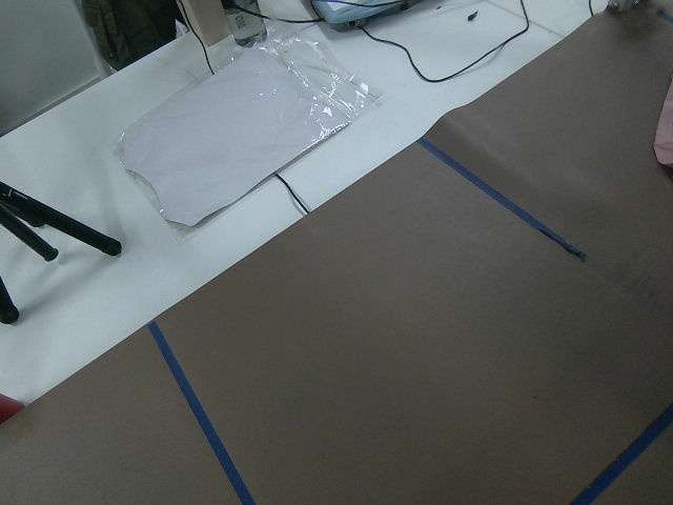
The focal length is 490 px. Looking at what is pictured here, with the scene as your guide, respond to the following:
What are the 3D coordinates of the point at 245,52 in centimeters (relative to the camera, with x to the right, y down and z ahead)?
(-18.3, -40.6, 97.8)

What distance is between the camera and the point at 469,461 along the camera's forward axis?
1.390ft

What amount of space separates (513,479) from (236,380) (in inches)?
10.81

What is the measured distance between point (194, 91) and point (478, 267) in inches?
26.65

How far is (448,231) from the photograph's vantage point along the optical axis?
0.555 meters

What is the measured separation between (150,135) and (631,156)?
0.761 m

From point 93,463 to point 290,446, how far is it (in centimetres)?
19.9

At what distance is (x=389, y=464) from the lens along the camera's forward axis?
0.433m

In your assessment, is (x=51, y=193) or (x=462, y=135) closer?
(x=462, y=135)

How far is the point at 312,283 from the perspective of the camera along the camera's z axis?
549mm

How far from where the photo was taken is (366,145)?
79.7 centimetres

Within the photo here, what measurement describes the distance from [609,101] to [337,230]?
15.17 inches

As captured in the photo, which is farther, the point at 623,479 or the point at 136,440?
the point at 136,440

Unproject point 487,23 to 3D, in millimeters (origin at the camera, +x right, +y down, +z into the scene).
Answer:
(283, -436, 920)

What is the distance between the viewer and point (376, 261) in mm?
550

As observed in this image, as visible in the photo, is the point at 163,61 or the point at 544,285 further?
the point at 163,61

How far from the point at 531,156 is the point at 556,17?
470 millimetres

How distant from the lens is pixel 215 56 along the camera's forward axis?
100.6 centimetres

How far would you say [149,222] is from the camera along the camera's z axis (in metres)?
0.784

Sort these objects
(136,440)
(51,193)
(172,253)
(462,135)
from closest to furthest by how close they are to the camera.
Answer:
(136,440), (462,135), (172,253), (51,193)

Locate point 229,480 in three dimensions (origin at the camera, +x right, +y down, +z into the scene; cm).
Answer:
(-9.9, 20.7, 44.9)

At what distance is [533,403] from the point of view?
440mm

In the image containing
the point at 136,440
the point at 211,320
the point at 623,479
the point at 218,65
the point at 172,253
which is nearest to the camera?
the point at 623,479
